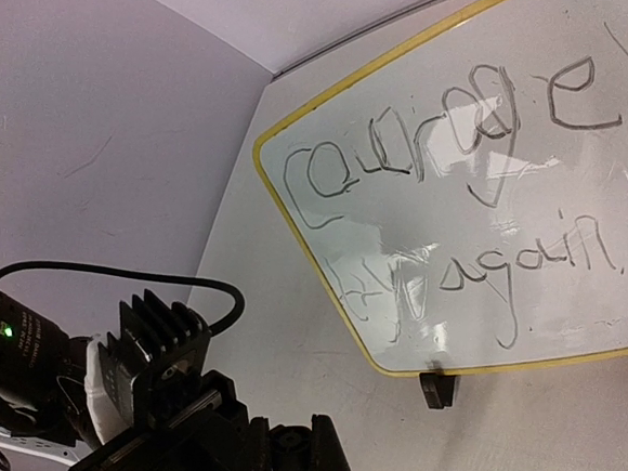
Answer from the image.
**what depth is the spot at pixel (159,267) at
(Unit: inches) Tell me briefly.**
Somewhere near 26.7 in.

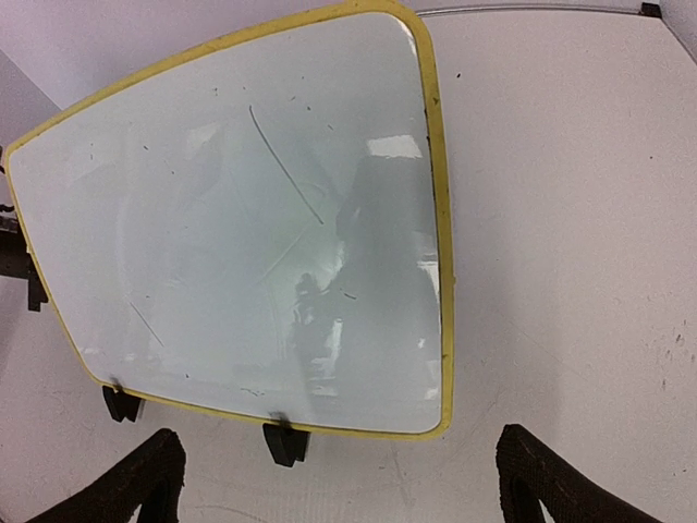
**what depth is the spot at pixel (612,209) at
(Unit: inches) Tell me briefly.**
Somewhere near 9.1 in.

